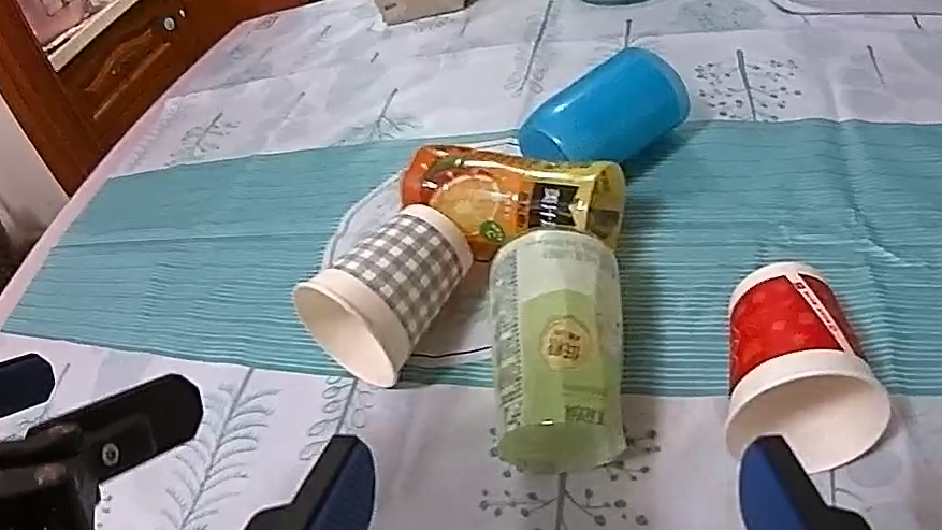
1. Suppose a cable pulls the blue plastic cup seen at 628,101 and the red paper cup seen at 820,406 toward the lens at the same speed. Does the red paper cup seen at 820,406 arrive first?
yes
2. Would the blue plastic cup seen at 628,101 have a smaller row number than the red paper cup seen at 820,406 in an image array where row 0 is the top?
yes
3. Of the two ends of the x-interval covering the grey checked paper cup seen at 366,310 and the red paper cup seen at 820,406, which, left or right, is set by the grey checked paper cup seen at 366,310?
left
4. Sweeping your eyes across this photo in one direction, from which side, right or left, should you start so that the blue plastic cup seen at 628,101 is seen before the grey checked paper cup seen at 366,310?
right
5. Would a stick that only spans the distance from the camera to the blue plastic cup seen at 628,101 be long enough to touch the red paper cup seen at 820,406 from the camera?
yes
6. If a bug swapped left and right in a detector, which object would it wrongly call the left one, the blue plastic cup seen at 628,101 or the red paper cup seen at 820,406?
the red paper cup
